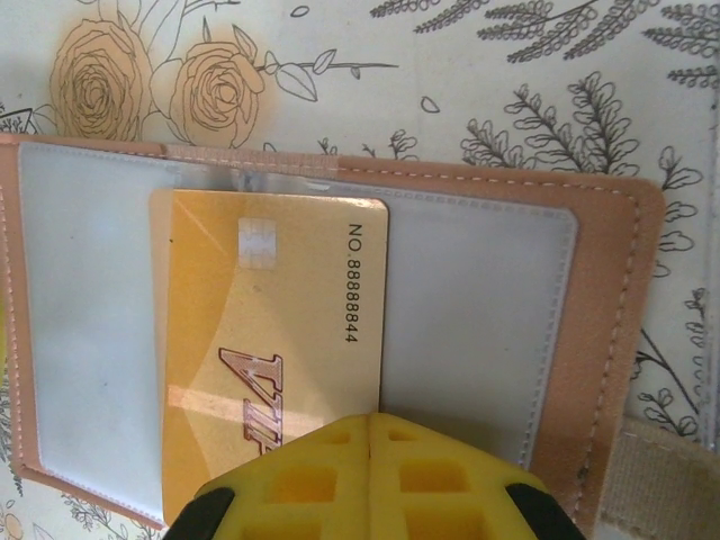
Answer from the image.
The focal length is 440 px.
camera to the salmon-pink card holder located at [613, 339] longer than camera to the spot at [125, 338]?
Nope.
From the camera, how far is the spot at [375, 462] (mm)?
71 mm.
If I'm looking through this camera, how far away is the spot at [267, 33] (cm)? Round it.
10 cm.
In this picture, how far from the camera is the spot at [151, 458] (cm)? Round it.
12 cm.
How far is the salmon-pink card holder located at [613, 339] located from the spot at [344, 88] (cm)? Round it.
7 cm.
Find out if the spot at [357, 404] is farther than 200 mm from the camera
Nope.
